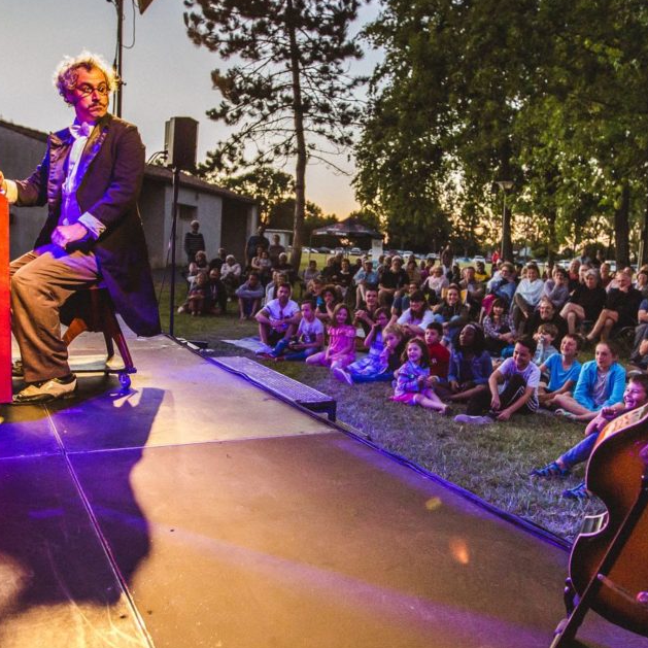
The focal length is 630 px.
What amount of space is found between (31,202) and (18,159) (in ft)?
59.1

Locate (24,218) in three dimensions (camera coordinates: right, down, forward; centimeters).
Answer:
(-861, -302, 1826)

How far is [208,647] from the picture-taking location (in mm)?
1237

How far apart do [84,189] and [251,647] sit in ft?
8.28

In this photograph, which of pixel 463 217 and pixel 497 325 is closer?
pixel 497 325

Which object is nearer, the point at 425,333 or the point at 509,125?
the point at 425,333

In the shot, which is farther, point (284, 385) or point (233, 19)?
point (233, 19)

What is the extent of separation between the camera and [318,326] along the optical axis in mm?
8026

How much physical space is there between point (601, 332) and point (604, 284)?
1.17 m

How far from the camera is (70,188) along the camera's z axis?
3.16 m

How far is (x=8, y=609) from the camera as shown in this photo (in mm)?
1319

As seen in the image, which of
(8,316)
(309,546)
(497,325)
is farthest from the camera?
(497,325)

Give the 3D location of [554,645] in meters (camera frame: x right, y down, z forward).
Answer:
(0.45, 0.62, 1.21)

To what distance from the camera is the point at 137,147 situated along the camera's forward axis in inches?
126

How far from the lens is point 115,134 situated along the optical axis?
10.5 feet

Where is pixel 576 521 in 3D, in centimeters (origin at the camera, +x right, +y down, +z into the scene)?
(117, 91, 288)

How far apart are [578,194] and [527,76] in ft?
17.5

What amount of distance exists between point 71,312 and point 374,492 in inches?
83.3

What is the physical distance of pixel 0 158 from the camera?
62.9ft

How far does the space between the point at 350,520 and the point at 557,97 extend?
40.8ft

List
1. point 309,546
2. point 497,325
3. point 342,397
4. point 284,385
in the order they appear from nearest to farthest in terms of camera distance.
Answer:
1. point 309,546
2. point 284,385
3. point 342,397
4. point 497,325

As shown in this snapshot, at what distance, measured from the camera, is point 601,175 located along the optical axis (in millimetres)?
13704

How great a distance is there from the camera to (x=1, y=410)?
2.81 m
